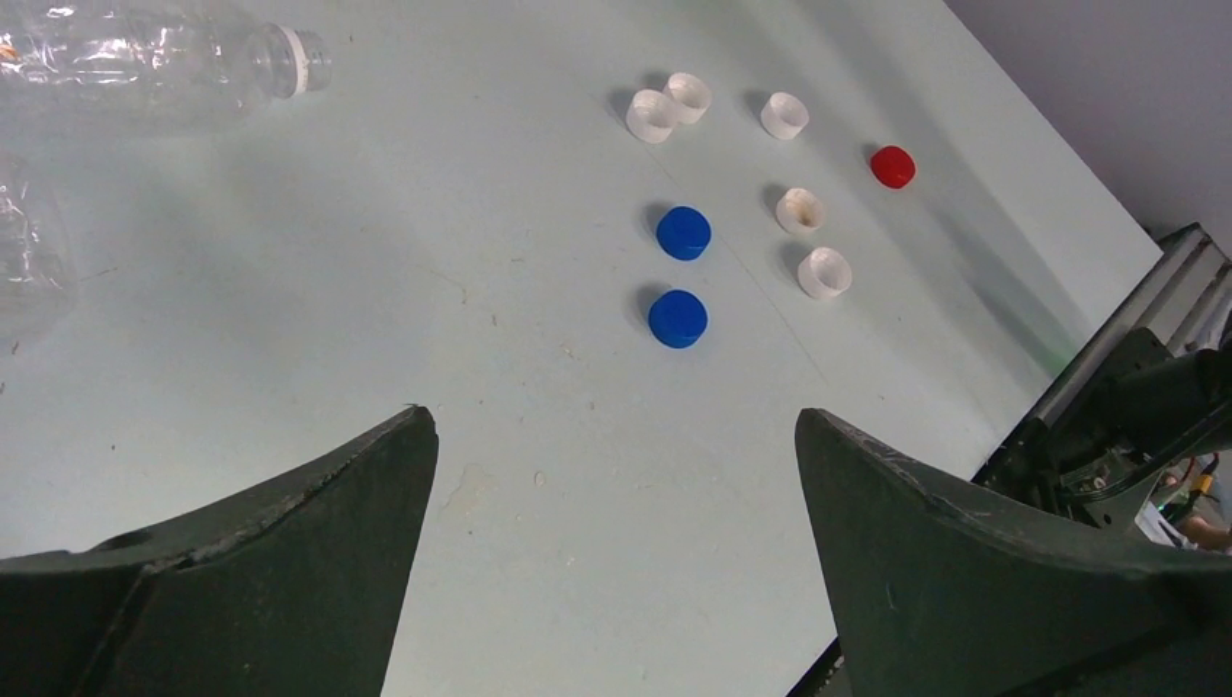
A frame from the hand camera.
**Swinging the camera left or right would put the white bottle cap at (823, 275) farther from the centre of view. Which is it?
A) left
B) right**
A

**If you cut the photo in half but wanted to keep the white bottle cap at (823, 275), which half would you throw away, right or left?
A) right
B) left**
B

